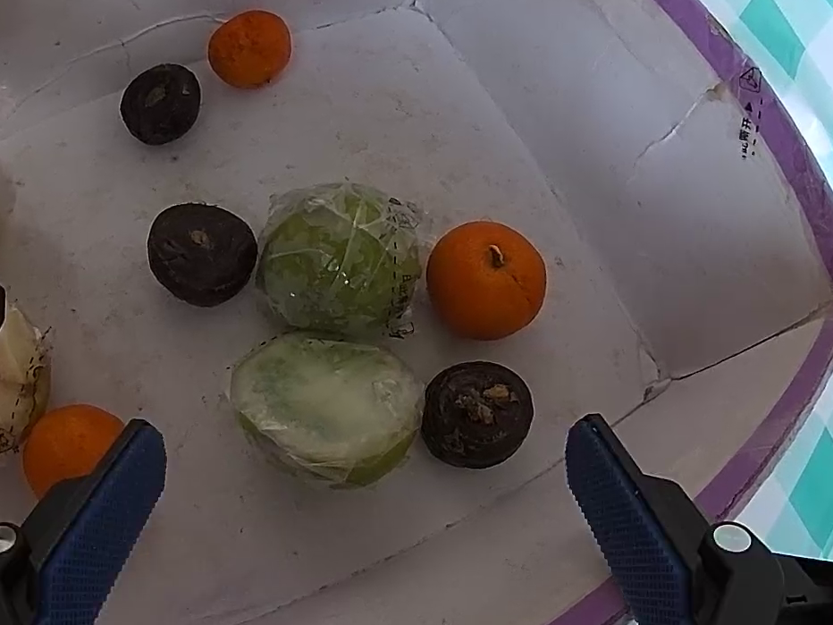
**If a robot misplaced the whole wrapped green fruit at (339, 258) onto the dark brown wrinkled round fruit at (477, 415)'s location, which direction in the image fixes it, left or right?**
left

**Is the whole wrapped green fruit at (339, 258)'s center x pixel coordinate less than the dark brown wrinkled round fruit at (477, 415)'s?**
yes

